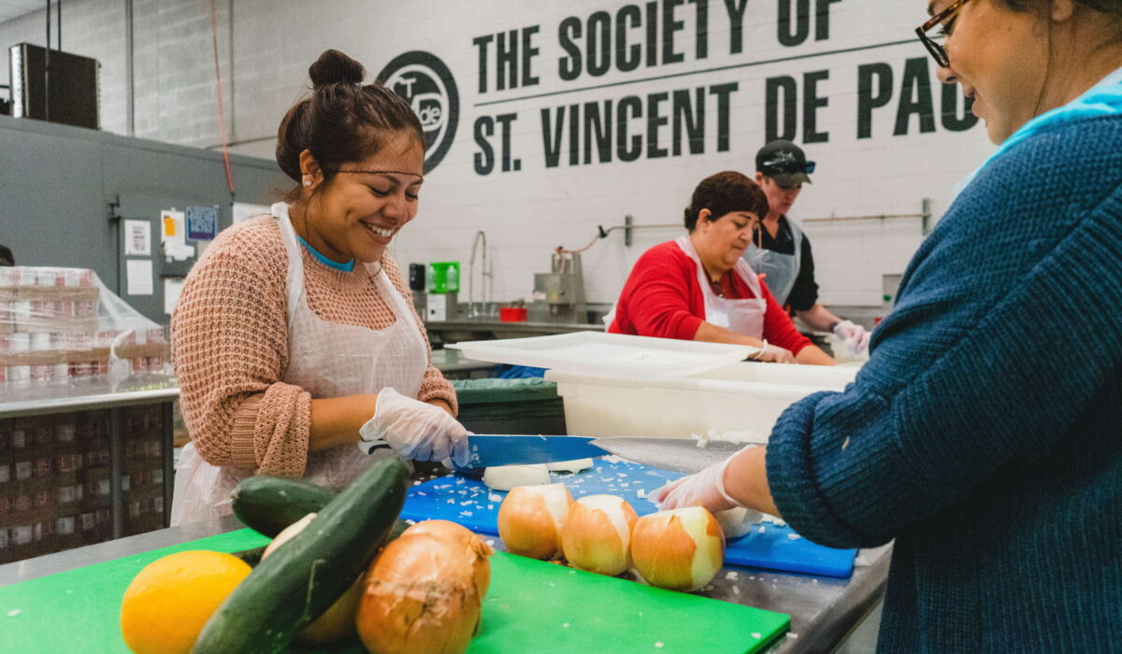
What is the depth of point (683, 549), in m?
0.97
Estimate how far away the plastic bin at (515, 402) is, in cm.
185.4
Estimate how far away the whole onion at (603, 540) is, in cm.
102.5
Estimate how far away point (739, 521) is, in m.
1.13
